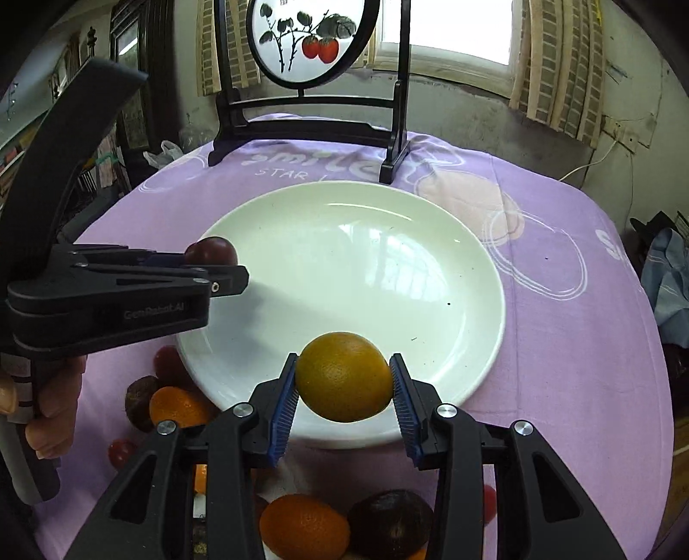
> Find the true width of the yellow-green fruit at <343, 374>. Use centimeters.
3.7 centimeters
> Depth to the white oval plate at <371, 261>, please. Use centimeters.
23.6 centimeters
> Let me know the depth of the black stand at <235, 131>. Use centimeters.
44.1 centimeters
